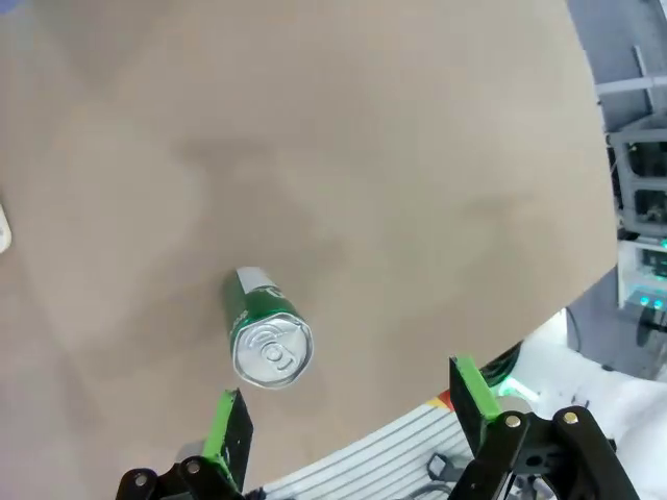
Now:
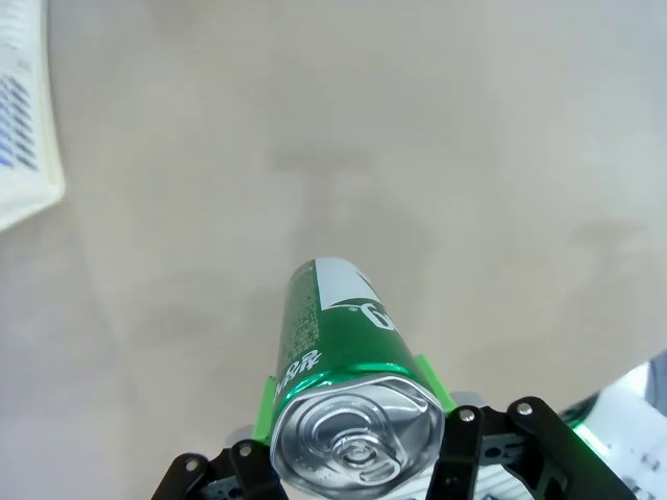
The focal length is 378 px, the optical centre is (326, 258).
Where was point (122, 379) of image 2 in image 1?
[86, 398]
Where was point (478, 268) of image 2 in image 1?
[376, 253]
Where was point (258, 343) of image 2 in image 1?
[197, 345]
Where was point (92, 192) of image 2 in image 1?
[35, 236]
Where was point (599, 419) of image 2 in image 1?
[525, 369]
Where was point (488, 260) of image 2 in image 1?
[383, 246]
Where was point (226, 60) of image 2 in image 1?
[136, 104]
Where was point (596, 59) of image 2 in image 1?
[475, 52]
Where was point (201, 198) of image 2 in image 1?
[130, 229]
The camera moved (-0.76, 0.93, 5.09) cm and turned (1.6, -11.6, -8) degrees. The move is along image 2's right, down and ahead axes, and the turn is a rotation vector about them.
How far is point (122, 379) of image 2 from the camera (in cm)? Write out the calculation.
Same point in image 1: (86, 398)
Lens distortion: too large to triangulate
Estimated depth ≈ 28.1 cm
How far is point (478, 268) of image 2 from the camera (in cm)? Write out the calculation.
Same point in image 1: (376, 253)
Lens distortion: too large to triangulate
Estimated depth ≈ 31.2 cm
